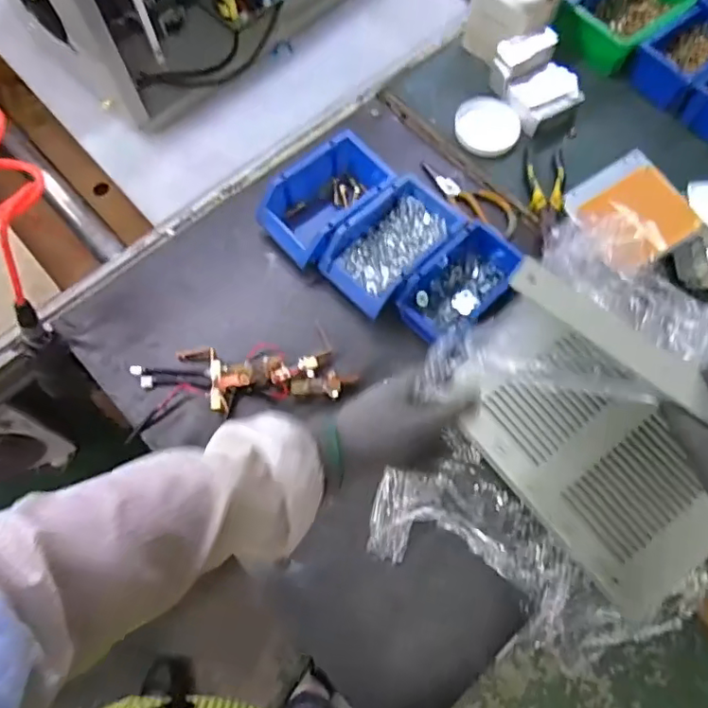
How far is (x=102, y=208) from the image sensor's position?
111.0cm

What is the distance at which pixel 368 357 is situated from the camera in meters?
0.811

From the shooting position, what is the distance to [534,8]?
84.1 cm

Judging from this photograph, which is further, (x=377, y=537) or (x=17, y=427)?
(x=17, y=427)

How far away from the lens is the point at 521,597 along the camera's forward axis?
64.5 centimetres

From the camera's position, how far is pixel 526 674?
4.136ft

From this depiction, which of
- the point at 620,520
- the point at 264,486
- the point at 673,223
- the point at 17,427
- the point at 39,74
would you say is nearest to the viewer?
the point at 264,486

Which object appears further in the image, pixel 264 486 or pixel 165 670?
pixel 165 670

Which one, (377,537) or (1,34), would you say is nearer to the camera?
(377,537)

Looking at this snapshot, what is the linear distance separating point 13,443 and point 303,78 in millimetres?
960

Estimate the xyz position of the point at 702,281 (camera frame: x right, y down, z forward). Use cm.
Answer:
(47.6, -9.9, 77.2)

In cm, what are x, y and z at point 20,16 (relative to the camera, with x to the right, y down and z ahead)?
(-51.4, -52.0, 87.3)

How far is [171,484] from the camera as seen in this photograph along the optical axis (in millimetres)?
350

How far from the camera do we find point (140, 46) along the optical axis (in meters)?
0.899

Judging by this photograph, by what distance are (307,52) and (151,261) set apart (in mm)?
449

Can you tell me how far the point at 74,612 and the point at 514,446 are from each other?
0.478 meters

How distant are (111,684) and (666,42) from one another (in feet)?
5.315

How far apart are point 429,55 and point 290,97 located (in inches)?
9.61

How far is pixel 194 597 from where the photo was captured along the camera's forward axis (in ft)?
4.348

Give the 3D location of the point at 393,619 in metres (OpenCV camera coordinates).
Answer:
(0.045, 0.303, 0.646)

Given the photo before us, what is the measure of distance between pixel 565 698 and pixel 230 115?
136.5cm

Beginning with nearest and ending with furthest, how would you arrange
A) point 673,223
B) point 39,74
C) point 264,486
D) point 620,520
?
point 264,486 → point 620,520 → point 673,223 → point 39,74

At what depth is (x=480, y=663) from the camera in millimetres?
633
